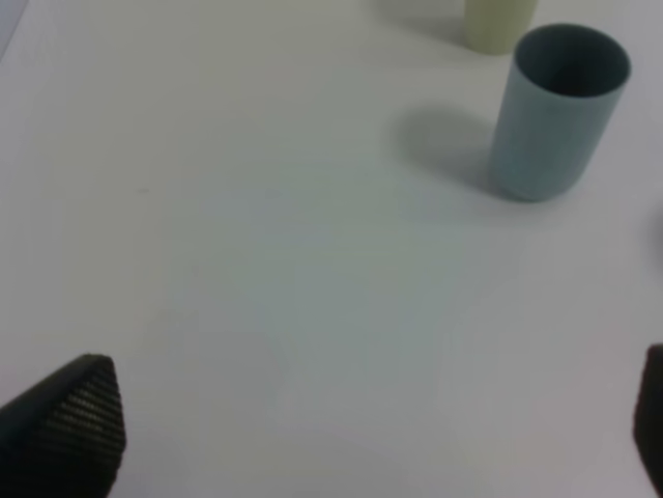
[request] Which of these is closer to the viewer: the pale green cup seen at (497, 23) or the teal cup seen at (554, 115)?
[reply] the teal cup
[request] Quick check: width of the teal cup seen at (554, 115)?
[reply] about 6.7 centimetres
